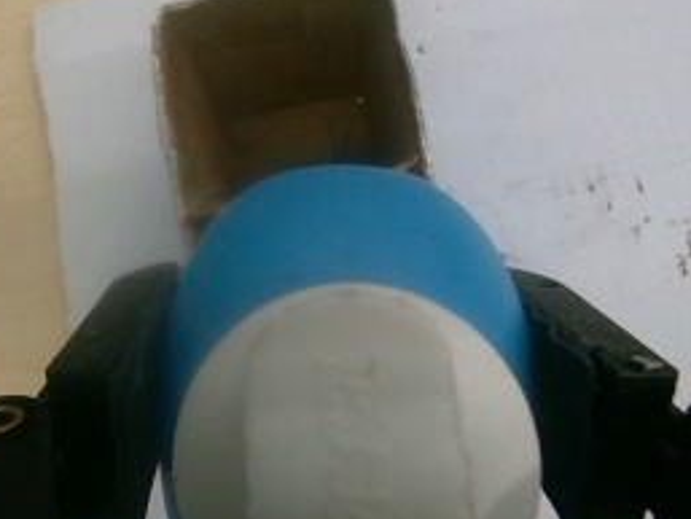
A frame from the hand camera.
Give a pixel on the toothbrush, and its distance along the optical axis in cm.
I don't see any toothbrush in this image.

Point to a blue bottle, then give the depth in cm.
x=348, y=375, 6.4 centimeters

